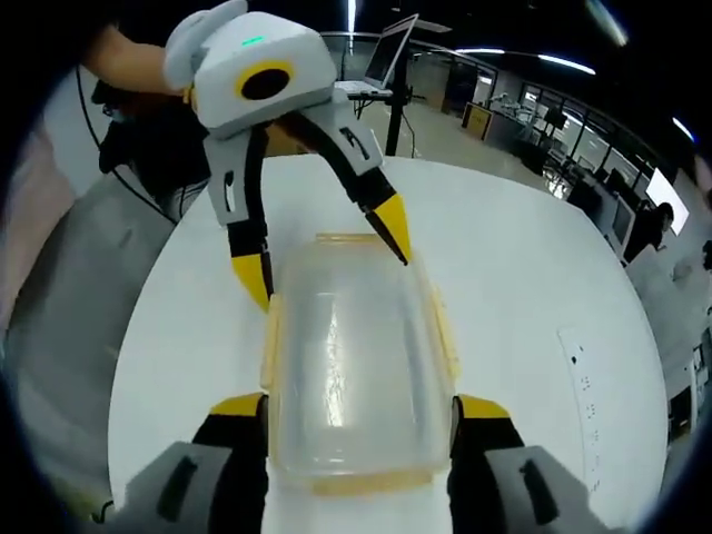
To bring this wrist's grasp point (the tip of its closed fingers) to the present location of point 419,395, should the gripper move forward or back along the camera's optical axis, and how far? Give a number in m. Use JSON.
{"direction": "forward", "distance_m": 0.046}

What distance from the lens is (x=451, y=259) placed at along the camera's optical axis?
0.288 m

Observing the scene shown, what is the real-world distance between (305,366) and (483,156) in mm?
3731

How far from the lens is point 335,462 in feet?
0.450

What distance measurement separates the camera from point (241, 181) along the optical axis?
0.124 m

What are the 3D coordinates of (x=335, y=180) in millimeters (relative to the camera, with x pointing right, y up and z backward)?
(-38, 185, -389)

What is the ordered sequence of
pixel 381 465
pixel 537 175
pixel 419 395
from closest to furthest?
pixel 381 465 → pixel 419 395 → pixel 537 175

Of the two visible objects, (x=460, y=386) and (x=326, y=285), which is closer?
(x=460, y=386)

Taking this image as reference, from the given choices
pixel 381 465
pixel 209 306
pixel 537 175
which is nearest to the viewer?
pixel 381 465

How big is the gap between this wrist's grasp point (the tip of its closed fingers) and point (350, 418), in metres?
0.061

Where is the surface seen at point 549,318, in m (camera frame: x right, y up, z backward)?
(0.266, -0.048, -0.241)

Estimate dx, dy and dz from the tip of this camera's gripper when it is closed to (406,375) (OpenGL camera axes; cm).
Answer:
(3.0, -2.1, -5.6)

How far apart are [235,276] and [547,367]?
1.276 ft

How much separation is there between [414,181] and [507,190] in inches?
10.89

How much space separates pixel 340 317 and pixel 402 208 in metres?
0.114

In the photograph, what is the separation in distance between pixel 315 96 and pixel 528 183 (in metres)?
3.672

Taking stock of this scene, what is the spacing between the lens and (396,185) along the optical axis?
1.304ft

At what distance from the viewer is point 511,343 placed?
0.714 feet

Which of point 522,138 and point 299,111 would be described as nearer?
point 299,111

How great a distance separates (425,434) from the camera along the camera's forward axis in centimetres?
15.4

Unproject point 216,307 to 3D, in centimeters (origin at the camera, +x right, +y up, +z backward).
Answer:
(-15.2, -2.5, -22.0)

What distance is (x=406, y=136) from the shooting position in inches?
105.28

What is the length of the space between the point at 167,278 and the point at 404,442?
1.075 feet

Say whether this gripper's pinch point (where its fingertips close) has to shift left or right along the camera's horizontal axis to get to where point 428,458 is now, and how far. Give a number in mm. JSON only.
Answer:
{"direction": "right", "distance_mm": 45}

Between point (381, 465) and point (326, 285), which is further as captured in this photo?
point (326, 285)

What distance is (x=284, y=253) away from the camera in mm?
273

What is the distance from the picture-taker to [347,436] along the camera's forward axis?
0.496 feet
